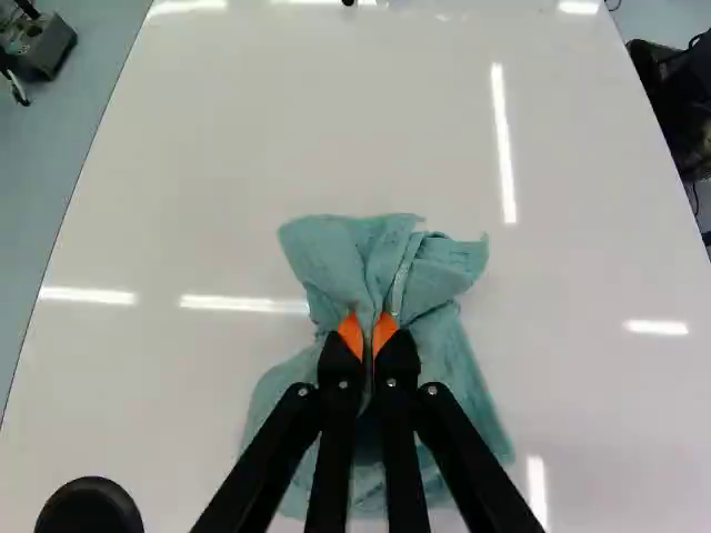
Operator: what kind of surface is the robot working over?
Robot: It's a glossy white tabletop that reflects the overhead lights.
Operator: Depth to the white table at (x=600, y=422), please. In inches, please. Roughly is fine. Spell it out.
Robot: Seven inches.
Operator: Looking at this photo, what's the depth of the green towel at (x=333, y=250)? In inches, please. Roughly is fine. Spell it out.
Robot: Eight inches.
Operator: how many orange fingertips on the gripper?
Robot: Two fingertips
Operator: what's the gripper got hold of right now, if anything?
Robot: It's pinching a teal cloth between its orange fingertips.
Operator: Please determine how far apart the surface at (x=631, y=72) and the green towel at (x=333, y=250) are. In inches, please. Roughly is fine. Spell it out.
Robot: Sixteen inches.
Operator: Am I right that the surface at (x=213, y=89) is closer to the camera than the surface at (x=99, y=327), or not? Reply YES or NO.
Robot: NO.
